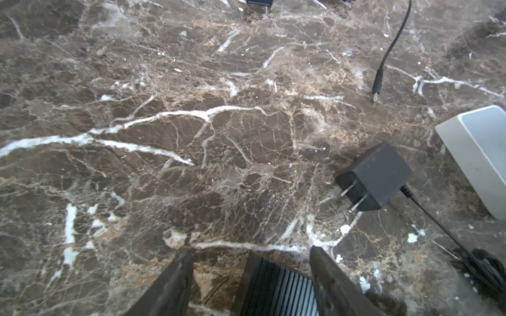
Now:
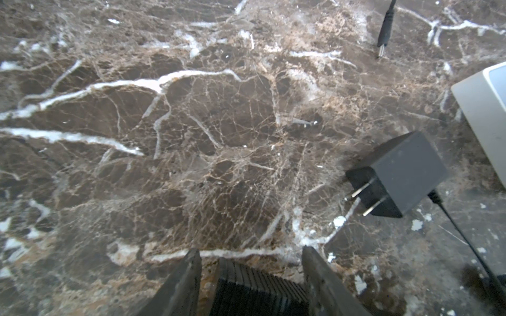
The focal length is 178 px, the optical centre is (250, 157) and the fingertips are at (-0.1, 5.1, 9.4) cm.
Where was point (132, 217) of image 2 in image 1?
[183, 211]
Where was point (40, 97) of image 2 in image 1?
[125, 119]
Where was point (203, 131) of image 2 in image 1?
[238, 150]
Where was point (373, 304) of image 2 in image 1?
[377, 303]
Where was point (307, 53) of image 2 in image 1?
[317, 96]
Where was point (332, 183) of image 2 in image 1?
[339, 197]
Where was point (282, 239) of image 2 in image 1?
[298, 239]
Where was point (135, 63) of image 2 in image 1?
[191, 99]
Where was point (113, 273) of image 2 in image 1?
[166, 254]
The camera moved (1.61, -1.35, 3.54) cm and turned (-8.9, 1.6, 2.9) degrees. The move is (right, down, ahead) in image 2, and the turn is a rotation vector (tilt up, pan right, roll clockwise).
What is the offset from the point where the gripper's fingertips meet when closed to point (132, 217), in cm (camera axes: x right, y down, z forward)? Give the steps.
Match in image 1: (183, 211)
Lens distortion: small
Without the rotation = (183, 211) rotated by (8.9, -1.6, -2.9) degrees = (182, 186)
Disparity in x = 182 - 132 = 50 px
Pixels from centre = 182 - 250 = -68 px
Depth = (focal length * move right - pixels from centre * move ahead) / disparity = (178 * 1.61 - (-68) * 3.54) / 50 = (286.58 - (-240.72)) / 50 = 527.3 / 50 = 10.5 cm
Right of the camera ≈ -6.9 cm
Down from the camera ≈ 3.4 cm
Offset = (right, down, depth) - fingertips = (-6.9, 3.4, 10.5) - (-0.1, 5.1, 9.4) = (-6.8, -1.7, 1.1) cm
If I closed now, would that point be between the fingertips? no
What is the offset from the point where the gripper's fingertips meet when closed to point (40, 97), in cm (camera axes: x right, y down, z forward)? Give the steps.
Match in image 1: (125, 119)
Lens distortion: small
Without the rotation = (125, 119) rotated by (8.9, -1.6, -2.9) degrees = (109, 95)
Disparity in x = 109 - 40 = 69 px
Pixels from centre = 109 - 250 = -141 px
Depth = (focal length * move right - pixels from centre * move ahead) / disparity = (178 * 1.61 - (-141) * 3.54) / 69 = (286.58 - (-499.14)) / 69 = 785.72 / 69 = 11.4 cm
Right of the camera ≈ -13.6 cm
Down from the camera ≈ -3.7 cm
Offset = (right, down, depth) - fingertips = (-13.6, -3.7, 11.4) - (-0.1, 5.1, 9.4) = (-13.5, -8.8, 2.0) cm
If I closed now, would that point be between the fingertips? no
